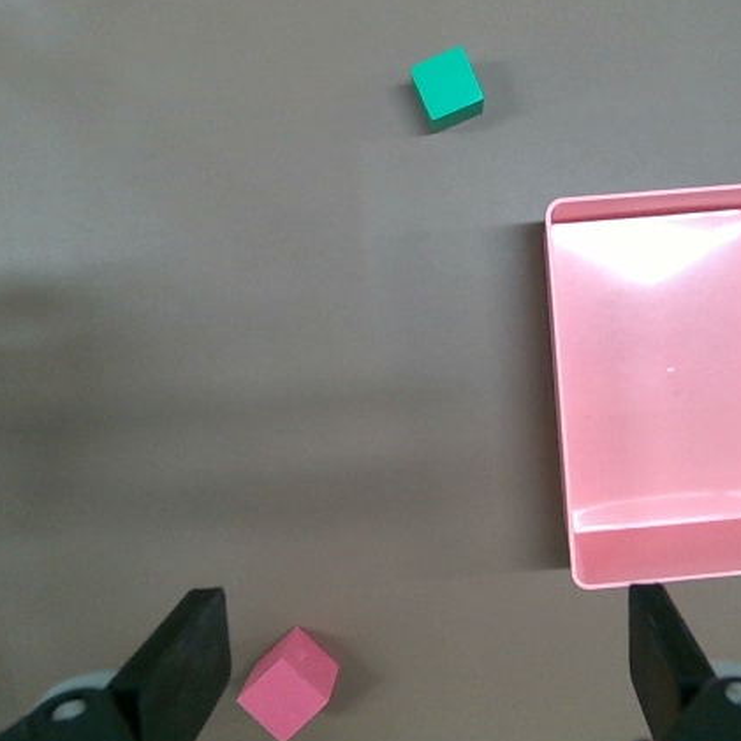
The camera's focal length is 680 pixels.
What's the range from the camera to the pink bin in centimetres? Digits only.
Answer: 64.6
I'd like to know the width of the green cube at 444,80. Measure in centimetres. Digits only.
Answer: 4.9
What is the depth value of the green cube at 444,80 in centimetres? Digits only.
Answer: 57.4
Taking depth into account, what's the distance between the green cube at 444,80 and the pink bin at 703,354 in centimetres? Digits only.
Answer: 34.4
